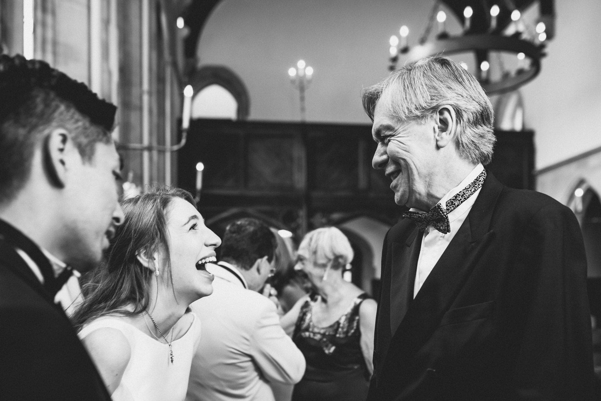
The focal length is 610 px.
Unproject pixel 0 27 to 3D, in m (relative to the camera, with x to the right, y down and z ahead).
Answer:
(-1.53, -0.88, 3.10)

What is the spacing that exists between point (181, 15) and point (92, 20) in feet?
34.6

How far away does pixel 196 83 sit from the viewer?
1623cm

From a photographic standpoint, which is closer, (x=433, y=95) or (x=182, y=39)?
(x=433, y=95)

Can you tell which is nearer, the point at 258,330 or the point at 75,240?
the point at 75,240

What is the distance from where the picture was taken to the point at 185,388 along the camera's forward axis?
7.24ft

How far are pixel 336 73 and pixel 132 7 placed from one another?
955 cm

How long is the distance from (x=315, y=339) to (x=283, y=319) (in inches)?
18.1

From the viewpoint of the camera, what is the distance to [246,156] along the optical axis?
13.5 meters

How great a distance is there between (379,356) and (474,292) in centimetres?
42

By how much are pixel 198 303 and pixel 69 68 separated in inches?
103

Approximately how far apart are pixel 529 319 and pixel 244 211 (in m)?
12.0

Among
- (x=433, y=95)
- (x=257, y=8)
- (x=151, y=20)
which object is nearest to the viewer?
(x=433, y=95)

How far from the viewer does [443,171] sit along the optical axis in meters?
1.89

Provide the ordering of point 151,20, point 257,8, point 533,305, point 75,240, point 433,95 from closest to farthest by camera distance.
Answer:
point 75,240
point 533,305
point 433,95
point 151,20
point 257,8

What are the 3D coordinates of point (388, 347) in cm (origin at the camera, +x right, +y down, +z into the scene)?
(27, 45, 186)

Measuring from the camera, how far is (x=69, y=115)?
1.16 metres

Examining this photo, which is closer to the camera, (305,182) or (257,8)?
(305,182)

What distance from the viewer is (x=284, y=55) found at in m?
16.5

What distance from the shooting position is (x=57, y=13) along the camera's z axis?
4.48 meters

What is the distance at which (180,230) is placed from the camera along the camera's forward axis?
7.25 feet

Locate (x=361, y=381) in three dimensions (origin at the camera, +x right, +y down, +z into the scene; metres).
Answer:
(0.36, 1.07, 3.59)

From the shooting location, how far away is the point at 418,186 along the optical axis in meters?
1.91
